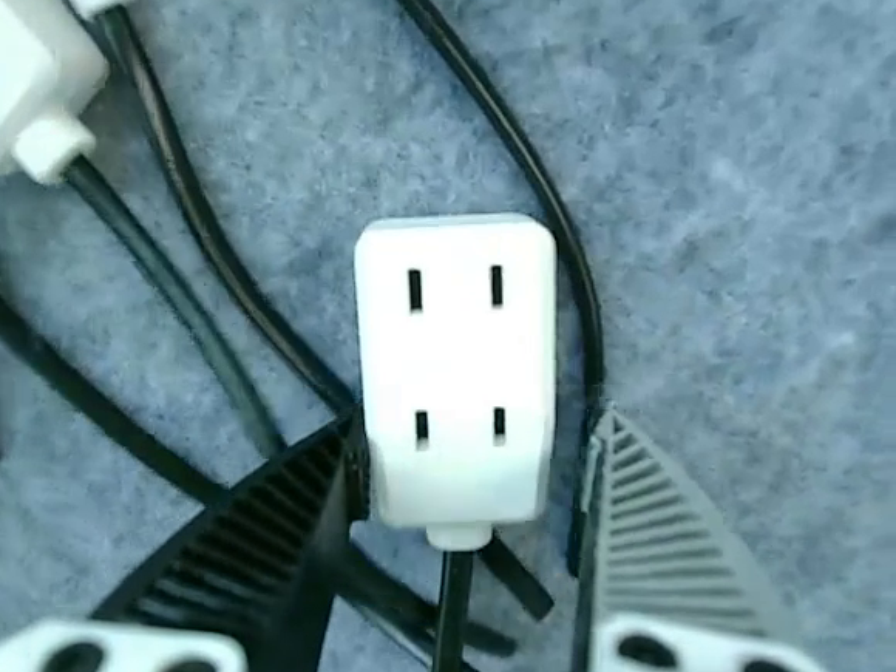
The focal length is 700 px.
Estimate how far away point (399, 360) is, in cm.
11.1
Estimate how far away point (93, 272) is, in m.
0.131
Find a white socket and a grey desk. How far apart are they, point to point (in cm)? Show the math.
White socket: pixel (454, 376), depth: about 11.0 cm
Grey desk: pixel (742, 150), depth: about 10.9 cm
Gap in the image plane: about 5.7 cm
Depth gap = 11.0 - 10.9 = 0.1 cm
Total distance = sqrt(gap in the image plane^2 + depth gap^2) = sqrt(5.7^2 + 0.1^2) = 5.7 cm
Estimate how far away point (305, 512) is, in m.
0.102
